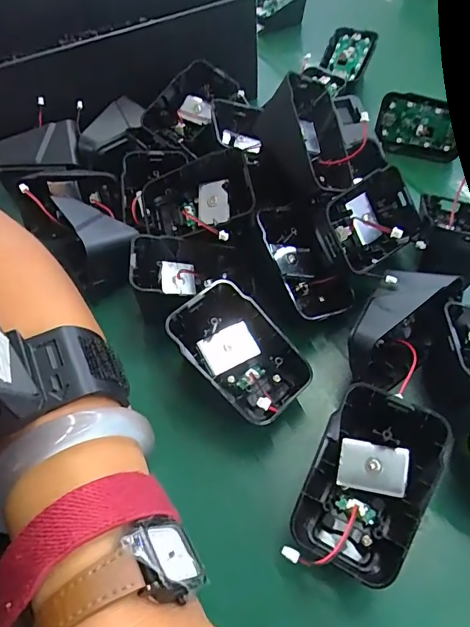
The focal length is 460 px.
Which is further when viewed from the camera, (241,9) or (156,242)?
(241,9)

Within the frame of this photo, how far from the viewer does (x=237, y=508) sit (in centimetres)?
21.3

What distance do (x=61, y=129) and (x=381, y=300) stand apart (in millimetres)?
262

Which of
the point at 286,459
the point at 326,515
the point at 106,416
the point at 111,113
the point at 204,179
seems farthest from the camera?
the point at 111,113

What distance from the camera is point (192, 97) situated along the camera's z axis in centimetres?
34.0

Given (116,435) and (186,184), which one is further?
(186,184)

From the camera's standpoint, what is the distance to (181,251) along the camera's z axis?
27.1 centimetres

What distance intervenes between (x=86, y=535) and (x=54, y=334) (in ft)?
0.272

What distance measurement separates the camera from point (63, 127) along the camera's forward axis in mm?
335

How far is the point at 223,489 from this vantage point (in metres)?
0.219

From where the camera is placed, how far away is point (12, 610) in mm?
141

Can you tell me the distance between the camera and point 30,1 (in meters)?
0.465

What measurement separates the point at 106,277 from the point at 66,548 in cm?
16.8

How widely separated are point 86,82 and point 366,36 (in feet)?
0.915

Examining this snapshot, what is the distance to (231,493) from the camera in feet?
0.713

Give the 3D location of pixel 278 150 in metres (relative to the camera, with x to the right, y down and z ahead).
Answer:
(0.025, -0.096, 0.269)

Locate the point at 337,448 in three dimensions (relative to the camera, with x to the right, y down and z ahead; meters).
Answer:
(0.044, 0.058, 0.197)

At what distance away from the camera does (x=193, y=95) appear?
34.1cm

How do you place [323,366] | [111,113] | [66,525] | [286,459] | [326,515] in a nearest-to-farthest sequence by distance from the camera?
[66,525] < [326,515] < [286,459] < [323,366] < [111,113]

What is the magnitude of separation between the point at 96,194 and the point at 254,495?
218mm

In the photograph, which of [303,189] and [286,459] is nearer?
[286,459]

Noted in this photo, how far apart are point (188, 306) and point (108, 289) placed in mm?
77

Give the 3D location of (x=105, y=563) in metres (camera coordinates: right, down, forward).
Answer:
(-0.039, 0.076, 0.139)
